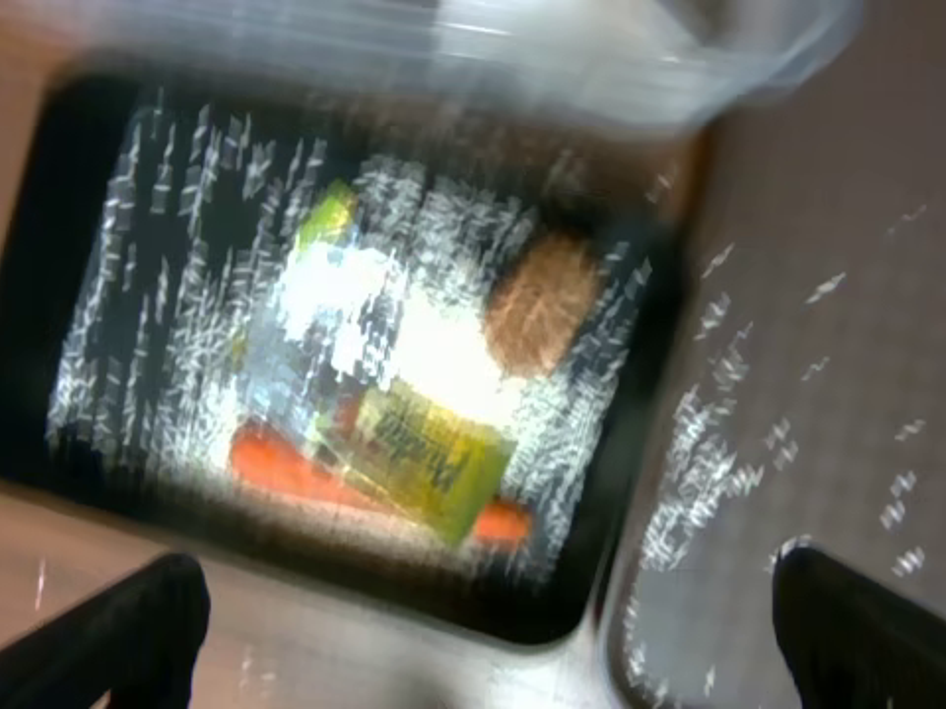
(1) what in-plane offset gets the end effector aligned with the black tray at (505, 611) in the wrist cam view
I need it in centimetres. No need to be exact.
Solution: Approximately 1 centimeter to the right and 16 centimeters down.
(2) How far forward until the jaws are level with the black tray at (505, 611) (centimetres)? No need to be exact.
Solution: Around 14 centimeters forward.
